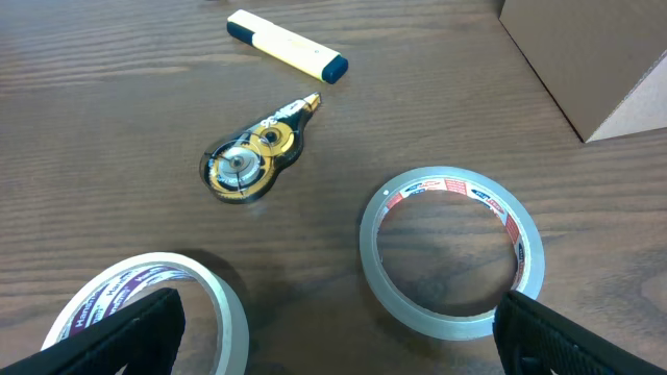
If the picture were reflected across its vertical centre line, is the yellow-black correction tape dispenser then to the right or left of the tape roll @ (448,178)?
right
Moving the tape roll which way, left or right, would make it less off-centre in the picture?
left
